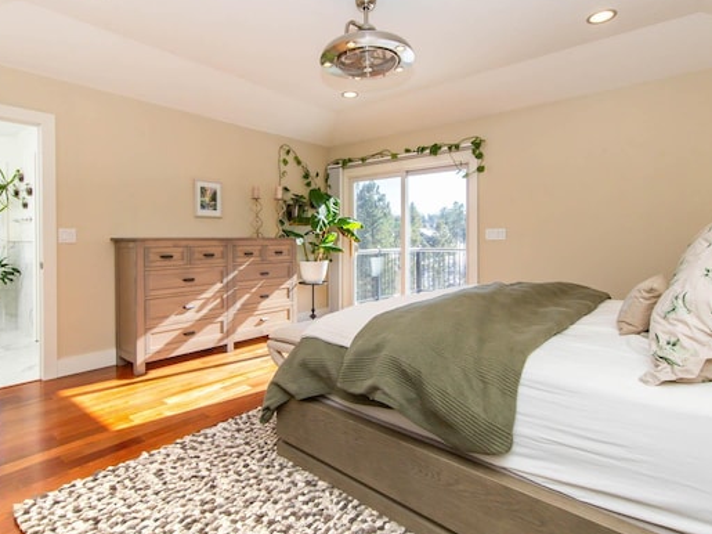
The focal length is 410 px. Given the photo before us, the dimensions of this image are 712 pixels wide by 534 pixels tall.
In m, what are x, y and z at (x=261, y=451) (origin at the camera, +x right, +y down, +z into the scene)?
(-0.46, 0.91, 2.00)

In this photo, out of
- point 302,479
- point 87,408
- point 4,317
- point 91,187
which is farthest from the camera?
point 4,317

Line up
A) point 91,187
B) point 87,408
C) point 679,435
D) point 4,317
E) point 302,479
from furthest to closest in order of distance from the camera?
point 4,317 > point 91,187 > point 87,408 > point 302,479 > point 679,435

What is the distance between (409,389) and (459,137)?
11.4 feet

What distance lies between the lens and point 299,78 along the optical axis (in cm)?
381

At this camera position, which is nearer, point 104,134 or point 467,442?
point 467,442

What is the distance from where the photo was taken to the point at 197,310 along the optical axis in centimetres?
361

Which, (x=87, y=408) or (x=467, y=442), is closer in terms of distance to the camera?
(x=467, y=442)

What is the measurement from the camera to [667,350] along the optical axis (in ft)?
3.65

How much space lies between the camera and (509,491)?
3.90 ft

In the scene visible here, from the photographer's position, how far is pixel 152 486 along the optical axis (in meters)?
1.73

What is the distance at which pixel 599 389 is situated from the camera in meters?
1.11

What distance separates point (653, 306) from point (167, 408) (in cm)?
265

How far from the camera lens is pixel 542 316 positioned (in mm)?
1757

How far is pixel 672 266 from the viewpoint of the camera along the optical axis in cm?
314

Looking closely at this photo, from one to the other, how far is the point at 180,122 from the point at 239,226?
1.15 metres

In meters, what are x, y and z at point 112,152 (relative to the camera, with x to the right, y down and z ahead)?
(-2.06, -0.96, 3.48)

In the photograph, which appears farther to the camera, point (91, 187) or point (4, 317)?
point (4, 317)

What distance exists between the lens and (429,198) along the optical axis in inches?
182

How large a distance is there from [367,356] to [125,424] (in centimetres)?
174

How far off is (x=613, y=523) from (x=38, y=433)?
107 inches

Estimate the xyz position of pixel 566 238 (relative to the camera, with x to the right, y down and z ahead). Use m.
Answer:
(1.86, -0.25, 3.62)

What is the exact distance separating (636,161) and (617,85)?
633mm
